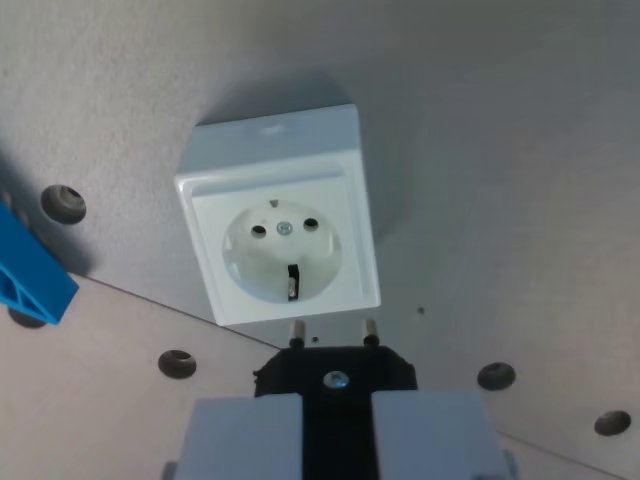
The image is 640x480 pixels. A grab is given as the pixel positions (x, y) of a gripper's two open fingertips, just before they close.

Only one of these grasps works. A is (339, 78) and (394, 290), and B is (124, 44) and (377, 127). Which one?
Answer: A

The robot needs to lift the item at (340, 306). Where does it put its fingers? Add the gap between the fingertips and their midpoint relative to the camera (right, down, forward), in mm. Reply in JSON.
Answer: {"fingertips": [[178, 224], [398, 191]], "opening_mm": 82, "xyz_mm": [-14, -15, 227]}

